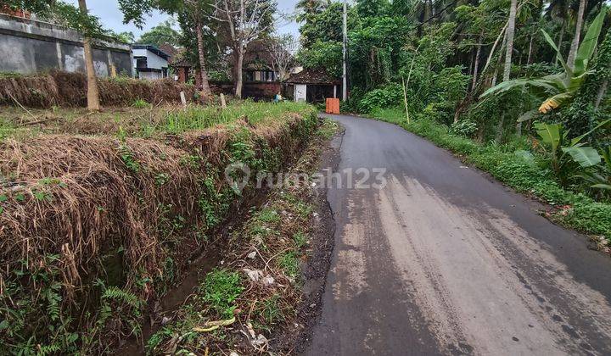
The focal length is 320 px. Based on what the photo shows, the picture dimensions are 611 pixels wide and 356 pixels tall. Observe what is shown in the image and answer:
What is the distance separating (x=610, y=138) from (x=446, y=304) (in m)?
6.17

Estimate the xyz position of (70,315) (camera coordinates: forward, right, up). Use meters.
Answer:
(2.23, -1.65, -0.97)

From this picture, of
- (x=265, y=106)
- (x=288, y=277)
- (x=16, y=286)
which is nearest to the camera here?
(x=16, y=286)

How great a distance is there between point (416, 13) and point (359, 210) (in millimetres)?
27946

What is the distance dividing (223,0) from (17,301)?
22.5 metres

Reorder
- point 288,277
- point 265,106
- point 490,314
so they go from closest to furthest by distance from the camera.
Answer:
point 490,314 → point 288,277 → point 265,106

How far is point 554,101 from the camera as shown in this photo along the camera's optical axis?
7.00 m

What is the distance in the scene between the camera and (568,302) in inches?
126

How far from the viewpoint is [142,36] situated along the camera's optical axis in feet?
153

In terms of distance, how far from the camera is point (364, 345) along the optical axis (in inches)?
107

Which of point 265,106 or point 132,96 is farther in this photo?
point 132,96

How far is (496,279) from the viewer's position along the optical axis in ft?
11.7

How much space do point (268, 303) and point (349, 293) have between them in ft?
2.89

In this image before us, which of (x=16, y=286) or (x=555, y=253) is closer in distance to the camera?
(x=16, y=286)

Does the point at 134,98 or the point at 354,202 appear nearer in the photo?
the point at 354,202

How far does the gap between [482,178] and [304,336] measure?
6.22 meters

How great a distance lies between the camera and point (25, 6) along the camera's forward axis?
848 cm

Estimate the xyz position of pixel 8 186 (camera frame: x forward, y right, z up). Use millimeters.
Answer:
(2236, -2091, -57)

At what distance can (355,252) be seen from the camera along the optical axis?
4.21 m

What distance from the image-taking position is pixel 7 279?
189 cm

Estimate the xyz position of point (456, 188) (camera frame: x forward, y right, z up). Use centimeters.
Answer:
(660, 315, -22)

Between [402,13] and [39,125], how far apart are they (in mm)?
29102

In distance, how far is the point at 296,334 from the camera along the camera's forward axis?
2.88 metres
